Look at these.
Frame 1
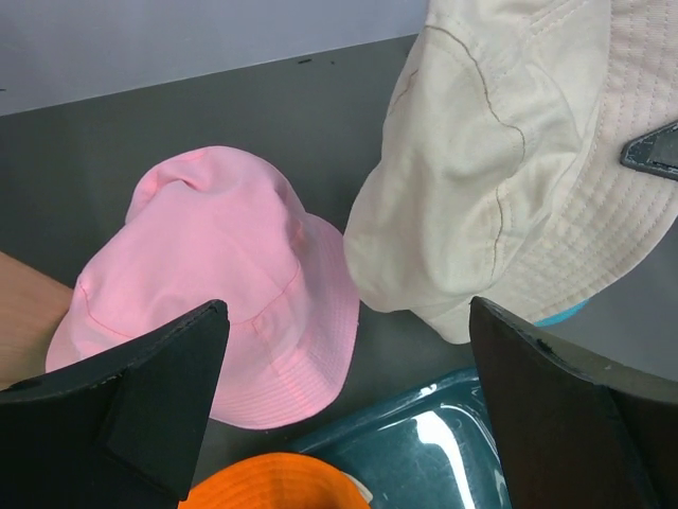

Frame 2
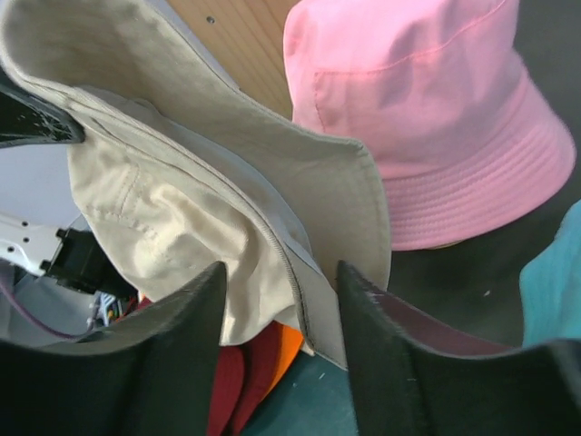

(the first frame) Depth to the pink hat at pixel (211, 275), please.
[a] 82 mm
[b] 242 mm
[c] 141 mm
b
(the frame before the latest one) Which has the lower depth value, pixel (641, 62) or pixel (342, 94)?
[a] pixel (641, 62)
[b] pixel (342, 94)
a
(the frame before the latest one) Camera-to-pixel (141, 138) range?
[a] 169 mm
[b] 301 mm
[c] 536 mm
c
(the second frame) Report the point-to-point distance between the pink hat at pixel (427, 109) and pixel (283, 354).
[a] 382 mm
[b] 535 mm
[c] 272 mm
c
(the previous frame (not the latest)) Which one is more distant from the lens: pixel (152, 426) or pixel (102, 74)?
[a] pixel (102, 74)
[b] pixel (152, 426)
a
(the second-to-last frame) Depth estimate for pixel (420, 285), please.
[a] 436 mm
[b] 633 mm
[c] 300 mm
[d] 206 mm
d
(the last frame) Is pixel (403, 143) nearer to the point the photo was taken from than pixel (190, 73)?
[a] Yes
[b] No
b
